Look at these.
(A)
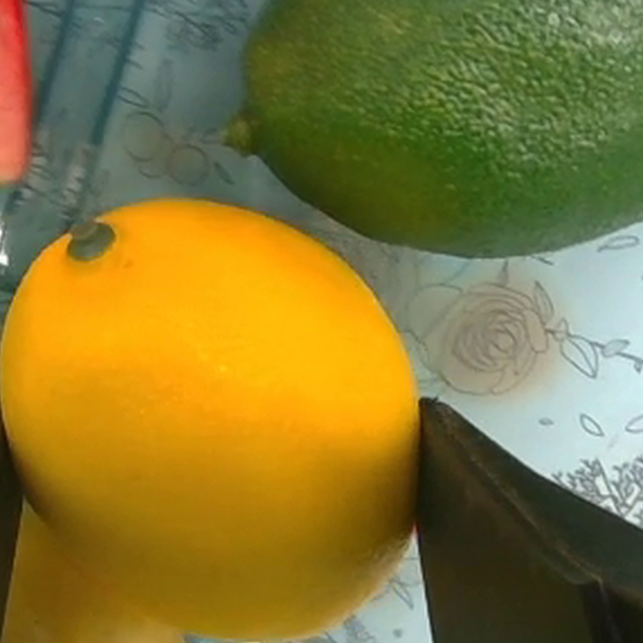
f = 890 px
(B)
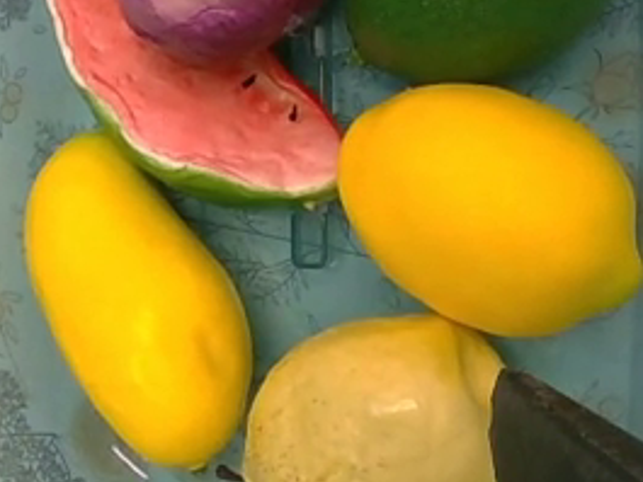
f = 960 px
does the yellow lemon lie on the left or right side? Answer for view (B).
right
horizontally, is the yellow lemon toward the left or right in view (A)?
left
